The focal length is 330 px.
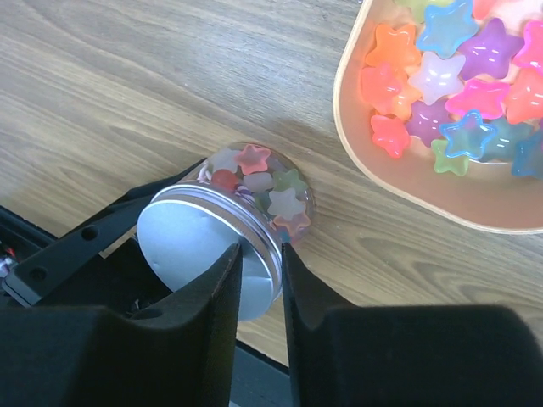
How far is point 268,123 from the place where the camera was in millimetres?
188

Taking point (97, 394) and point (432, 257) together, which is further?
point (432, 257)

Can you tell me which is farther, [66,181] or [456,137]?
[66,181]

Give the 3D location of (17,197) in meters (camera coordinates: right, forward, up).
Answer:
(-0.277, 0.355, 0.008)

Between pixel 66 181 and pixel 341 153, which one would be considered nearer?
pixel 341 153

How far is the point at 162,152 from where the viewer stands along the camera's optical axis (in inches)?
9.15

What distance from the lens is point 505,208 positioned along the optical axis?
13.1cm

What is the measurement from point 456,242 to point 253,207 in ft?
0.38

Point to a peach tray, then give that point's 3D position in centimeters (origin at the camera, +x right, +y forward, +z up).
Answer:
(352, 144), at (3.1, 13.1, 2.4)

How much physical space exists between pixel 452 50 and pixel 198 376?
0.14m

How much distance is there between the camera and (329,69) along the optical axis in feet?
0.52

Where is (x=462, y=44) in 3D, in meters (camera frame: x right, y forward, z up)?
(0.072, 0.126, 0.061)

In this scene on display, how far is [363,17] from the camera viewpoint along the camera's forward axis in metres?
0.10

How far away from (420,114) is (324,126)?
4.8 cm

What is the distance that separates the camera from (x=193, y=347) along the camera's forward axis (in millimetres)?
64

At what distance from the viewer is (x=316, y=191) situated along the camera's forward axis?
7.88 inches

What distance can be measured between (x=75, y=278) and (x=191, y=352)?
0.17 metres

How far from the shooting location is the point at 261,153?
0.18m
